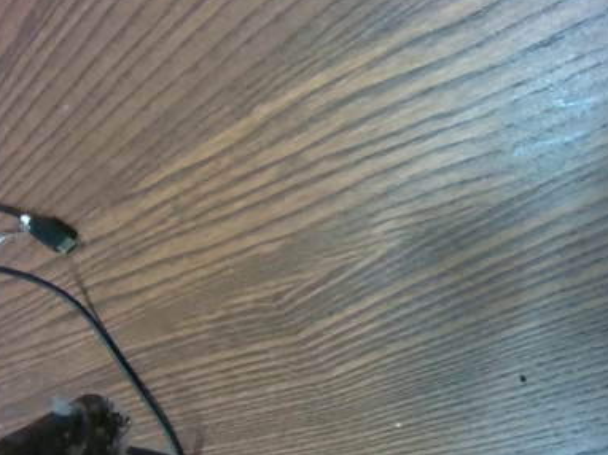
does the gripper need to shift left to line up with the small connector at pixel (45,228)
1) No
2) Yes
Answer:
2
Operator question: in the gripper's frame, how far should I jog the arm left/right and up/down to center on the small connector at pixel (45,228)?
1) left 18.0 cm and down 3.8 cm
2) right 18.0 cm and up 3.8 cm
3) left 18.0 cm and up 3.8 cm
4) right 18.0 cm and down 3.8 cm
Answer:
1
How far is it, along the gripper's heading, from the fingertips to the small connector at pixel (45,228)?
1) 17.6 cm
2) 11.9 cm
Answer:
1
